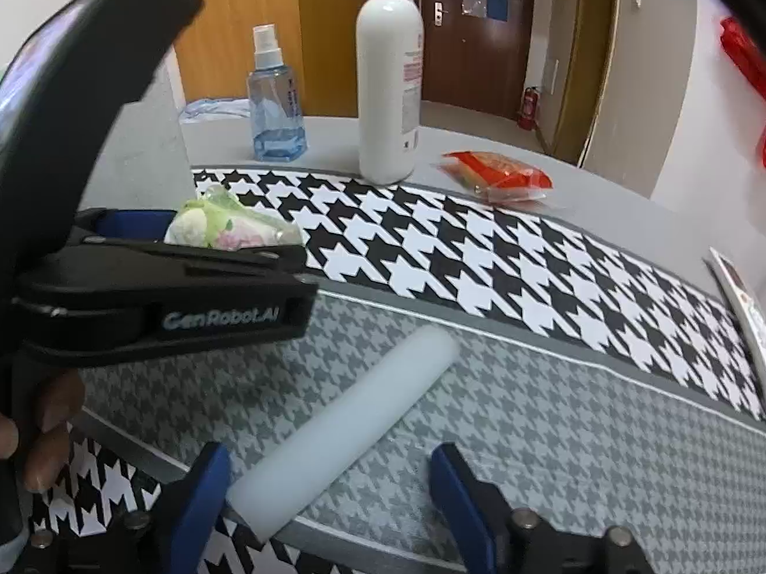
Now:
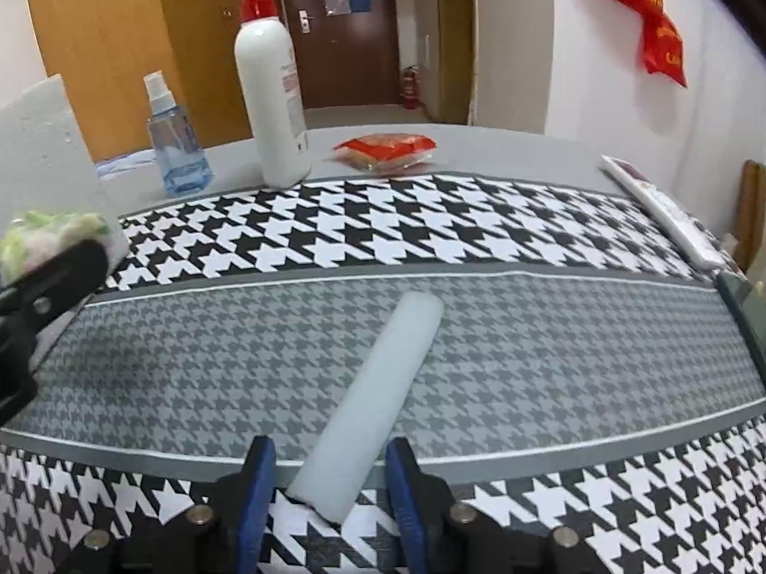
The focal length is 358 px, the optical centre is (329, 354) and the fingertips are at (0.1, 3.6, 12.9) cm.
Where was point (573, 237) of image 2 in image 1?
[665, 338]
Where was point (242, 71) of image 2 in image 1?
[361, 46]
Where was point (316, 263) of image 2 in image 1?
[391, 286]
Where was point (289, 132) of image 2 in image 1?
[399, 125]
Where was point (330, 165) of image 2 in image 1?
[435, 172]
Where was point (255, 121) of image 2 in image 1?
[363, 103]
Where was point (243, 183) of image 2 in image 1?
[337, 166]
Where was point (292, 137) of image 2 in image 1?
[400, 133]
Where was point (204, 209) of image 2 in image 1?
[287, 183]
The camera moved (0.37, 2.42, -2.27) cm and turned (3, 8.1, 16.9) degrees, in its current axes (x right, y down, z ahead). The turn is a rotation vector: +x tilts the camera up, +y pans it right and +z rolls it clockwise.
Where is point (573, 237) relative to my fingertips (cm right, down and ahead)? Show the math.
Same point in image 1: (665, 338)
Lens distortion: too large to triangulate
Estimated depth ≈ 20.0 cm
Right of the camera ≈ 17.3 cm
Down from the camera ≈ -8.3 cm
From the fingertips = (right, down, depth) - fingertips = (17.3, -8.3, 20.0) - (0.1, 3.6, 12.9) = (17.2, -11.9, 7.1) cm
Between the fingers? no
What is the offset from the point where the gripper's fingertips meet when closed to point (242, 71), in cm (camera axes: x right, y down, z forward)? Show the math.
Same point in image 1: (361, 46)
Lens distortion: too large to triangulate
Estimated depth ≈ 19.2 cm
Right of the camera ≈ -6.3 cm
Down from the camera ≈ -20.5 cm
From the fingertips = (right, down, depth) - fingertips = (-6.3, -20.5, 19.2) - (0.1, 3.6, 12.9) = (-6.4, -24.1, 6.3) cm
Between the fingers? no
